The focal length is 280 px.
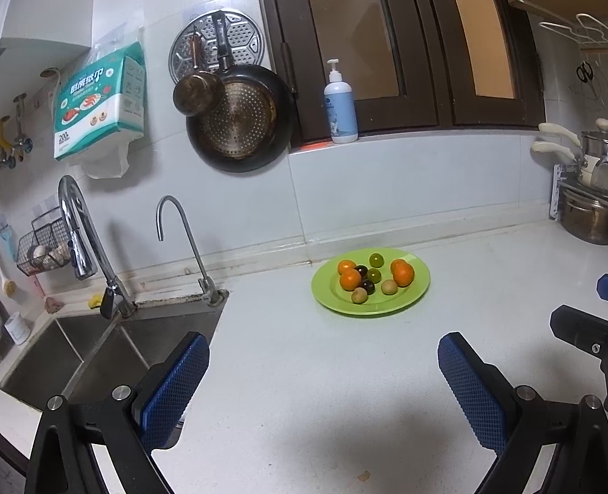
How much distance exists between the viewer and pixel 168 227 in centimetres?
61.6

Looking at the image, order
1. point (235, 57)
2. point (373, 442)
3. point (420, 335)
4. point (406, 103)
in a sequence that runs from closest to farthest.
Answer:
point (373, 442), point (420, 335), point (235, 57), point (406, 103)

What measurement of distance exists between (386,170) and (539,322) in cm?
42.2

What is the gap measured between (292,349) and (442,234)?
1.444 ft

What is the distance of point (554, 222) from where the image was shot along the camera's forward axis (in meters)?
0.549

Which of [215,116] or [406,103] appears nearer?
[215,116]

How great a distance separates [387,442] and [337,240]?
0.445 meters

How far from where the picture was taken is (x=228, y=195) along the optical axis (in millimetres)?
586

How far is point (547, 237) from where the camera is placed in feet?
1.616

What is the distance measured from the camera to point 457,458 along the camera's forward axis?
185 millimetres

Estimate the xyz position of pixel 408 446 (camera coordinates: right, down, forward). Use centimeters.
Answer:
(10.4, 20.5, 21.7)

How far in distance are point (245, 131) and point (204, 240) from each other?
0.899ft

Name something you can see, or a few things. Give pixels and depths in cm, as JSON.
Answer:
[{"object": "pan", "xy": [235, 124], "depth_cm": 48.2}, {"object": "soap bottle", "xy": [340, 105], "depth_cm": 50.9}, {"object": "steel sink", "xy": [99, 355], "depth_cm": 47.0}, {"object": "green plate", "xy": [411, 298], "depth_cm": 41.3}]

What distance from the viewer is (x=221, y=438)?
0.267m

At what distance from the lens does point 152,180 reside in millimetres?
566

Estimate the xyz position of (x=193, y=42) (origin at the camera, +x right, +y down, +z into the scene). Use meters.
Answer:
(-0.229, -0.407, 0.414)

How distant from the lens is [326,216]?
60.6 cm

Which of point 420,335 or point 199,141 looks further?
point 199,141
